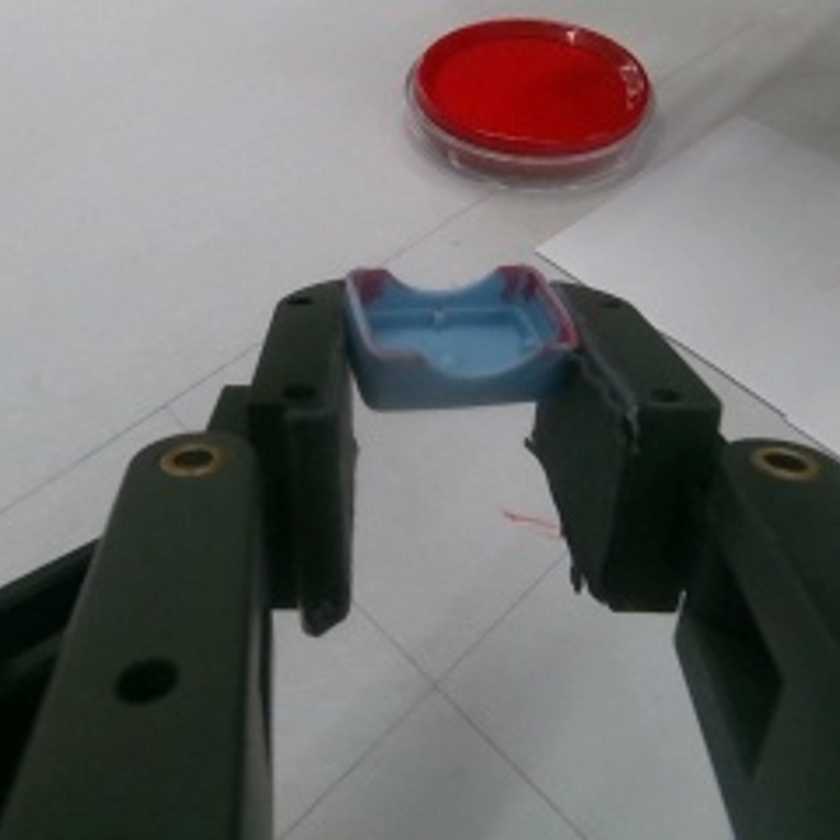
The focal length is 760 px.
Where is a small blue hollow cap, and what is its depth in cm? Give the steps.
Pixel: (453, 348)
Edge pixels: (352, 340), (576, 335)
Apparent span = sqrt((576 - 352)**2 + (340 - 335)**2) = 224 px
Physical span ~ 3.1 cm
Distance = focal length * physical span / apparent span = 760 * 3.1 / 224 = 10.5 cm
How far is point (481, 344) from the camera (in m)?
0.111
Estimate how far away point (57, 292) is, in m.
0.207
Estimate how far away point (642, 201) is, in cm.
23.1
